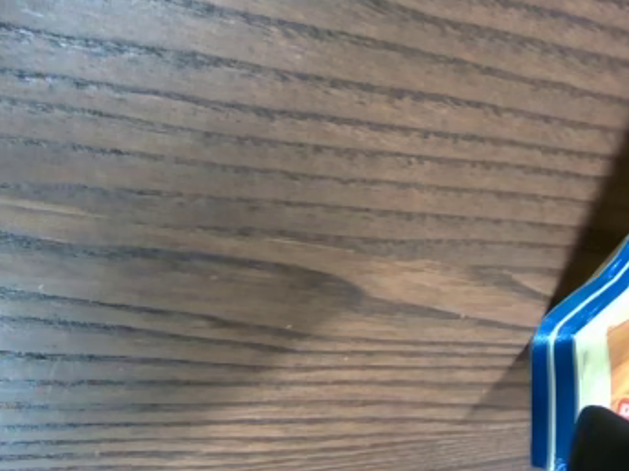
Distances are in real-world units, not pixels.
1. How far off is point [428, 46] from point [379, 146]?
Roughly 0.8 inches
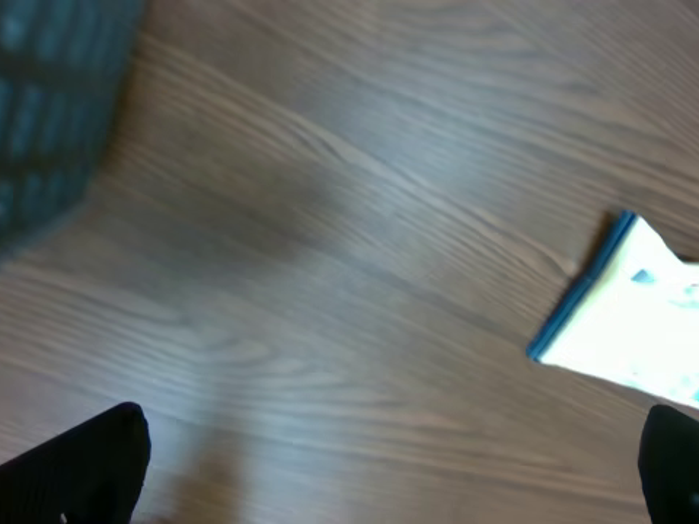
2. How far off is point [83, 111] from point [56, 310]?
Roughly 6.4 inches
